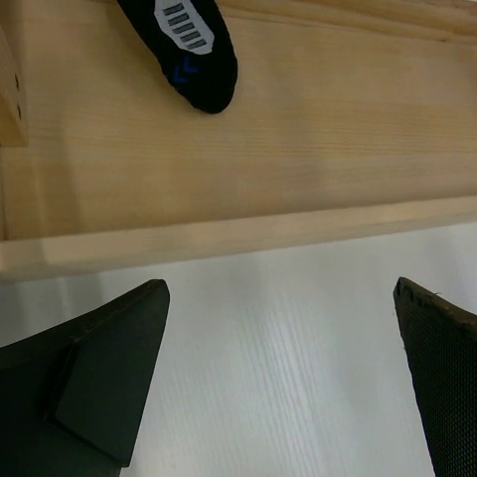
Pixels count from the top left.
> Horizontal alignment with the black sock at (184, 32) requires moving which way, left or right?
Left.
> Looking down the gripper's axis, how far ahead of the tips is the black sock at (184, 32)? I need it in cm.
21.4 cm.
